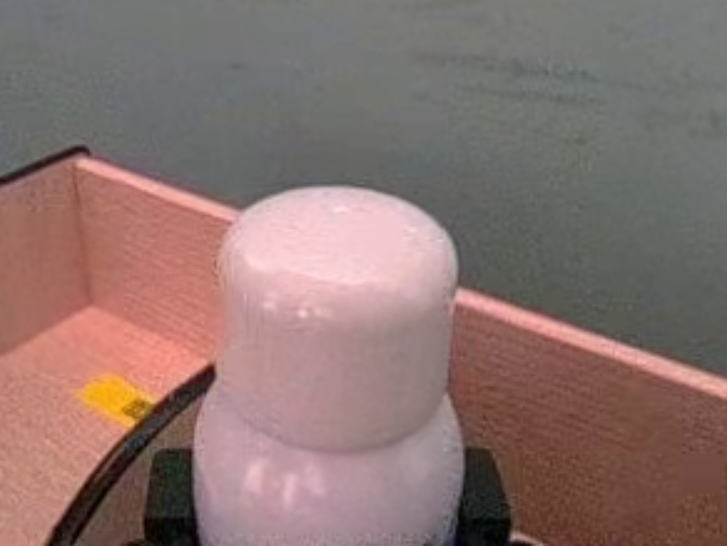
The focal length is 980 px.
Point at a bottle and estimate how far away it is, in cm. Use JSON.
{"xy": [324, 425], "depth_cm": 12.9}
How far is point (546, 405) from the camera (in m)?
0.223
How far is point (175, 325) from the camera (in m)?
0.308
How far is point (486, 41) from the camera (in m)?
0.299
